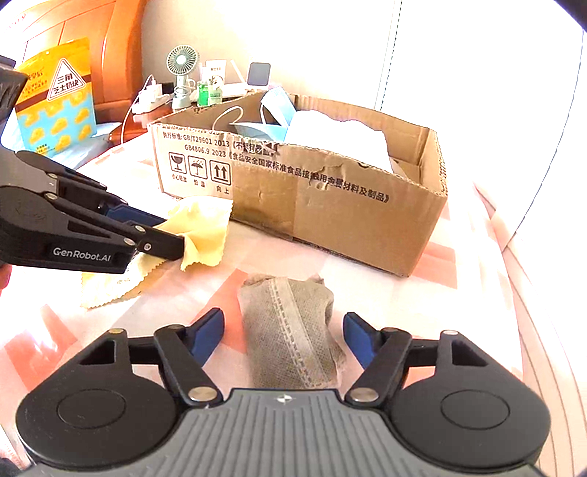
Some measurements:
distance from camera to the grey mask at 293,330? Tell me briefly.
0.136 m or so.

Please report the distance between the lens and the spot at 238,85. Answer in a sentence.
I'd estimate 0.823 m.

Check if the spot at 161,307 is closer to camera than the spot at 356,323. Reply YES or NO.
NO

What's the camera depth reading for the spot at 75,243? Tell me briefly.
Approximately 0.099 m.

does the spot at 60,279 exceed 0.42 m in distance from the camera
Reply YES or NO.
NO

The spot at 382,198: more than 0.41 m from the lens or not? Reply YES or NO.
NO

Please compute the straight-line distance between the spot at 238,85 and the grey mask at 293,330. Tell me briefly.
Around 0.945 m, point to point.

